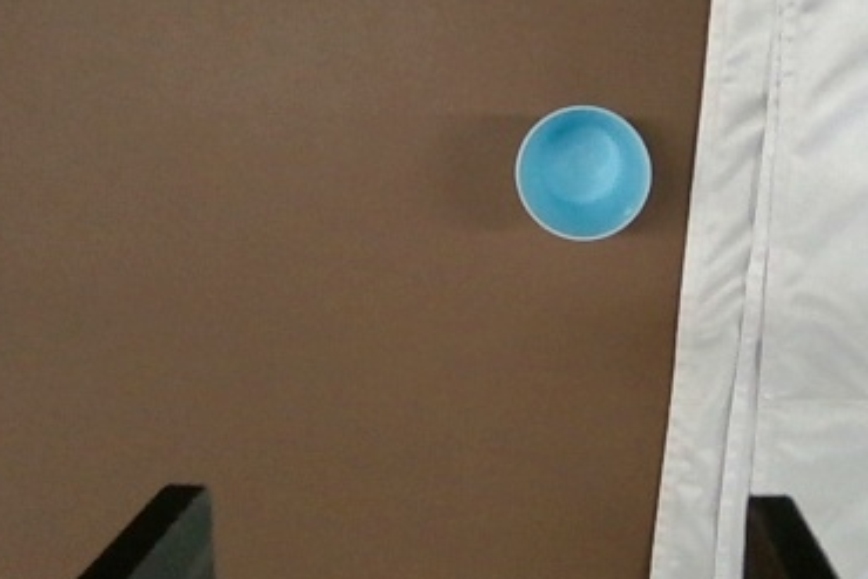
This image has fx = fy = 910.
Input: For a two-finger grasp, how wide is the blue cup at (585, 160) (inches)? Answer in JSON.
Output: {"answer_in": 3}
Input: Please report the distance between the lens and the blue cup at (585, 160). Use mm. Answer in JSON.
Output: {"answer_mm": 596}
